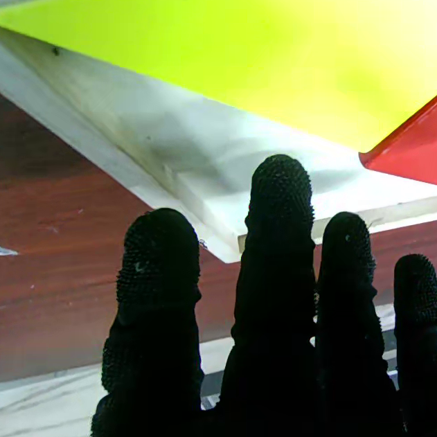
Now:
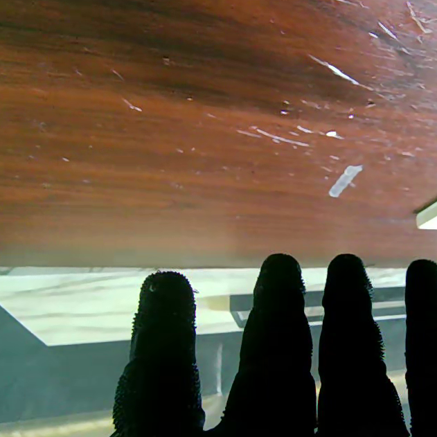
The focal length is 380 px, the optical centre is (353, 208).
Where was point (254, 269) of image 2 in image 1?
[223, 340]
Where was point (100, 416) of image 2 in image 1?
out of view
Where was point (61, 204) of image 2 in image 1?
out of view
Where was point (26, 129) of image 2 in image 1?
out of view
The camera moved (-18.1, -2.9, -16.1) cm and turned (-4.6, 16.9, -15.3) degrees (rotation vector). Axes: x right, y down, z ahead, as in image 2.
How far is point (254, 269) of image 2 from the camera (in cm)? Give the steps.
Match in image 1: (223, 340)
Lens distortion: small
With the camera's turn undone = (223, 340) rotated by (4.6, -16.9, 15.3) degrees = (52, 266)
Parallax in x = 52 - 254 = -202 px
Pixels from centre = 52 - 353 = -301 px
Depth = (focal length * move right - pixels from centre * move ahead) / parallax = (380 * (-18.1) - (-301) * (-16.1)) / (-202) = (-6878 - 4846.1) / (-202) = -11724.1 / (-202) = 58.0 cm
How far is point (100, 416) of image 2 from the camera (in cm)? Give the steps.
Match in image 1: out of view, so can't triangulate
Estimated depth: about 46.7 cm
